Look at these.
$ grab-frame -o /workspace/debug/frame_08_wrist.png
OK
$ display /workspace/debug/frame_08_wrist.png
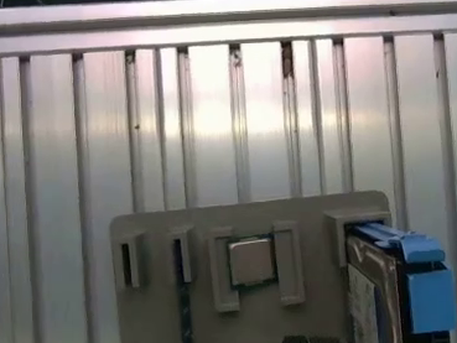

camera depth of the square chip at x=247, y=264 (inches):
13.9
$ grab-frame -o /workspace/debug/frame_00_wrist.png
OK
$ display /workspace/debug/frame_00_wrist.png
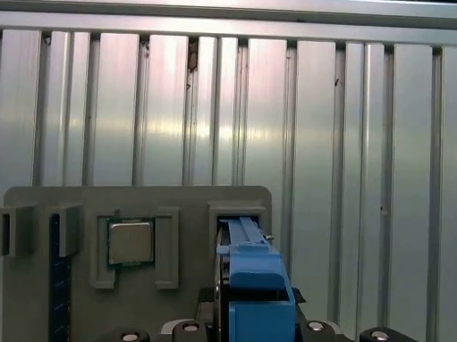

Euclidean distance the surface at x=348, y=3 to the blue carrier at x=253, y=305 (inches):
10.4
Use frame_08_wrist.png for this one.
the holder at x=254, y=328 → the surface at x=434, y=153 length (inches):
7.5
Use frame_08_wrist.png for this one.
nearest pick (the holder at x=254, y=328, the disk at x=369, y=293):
disk
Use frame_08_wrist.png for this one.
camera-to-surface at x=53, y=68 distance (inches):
15.3
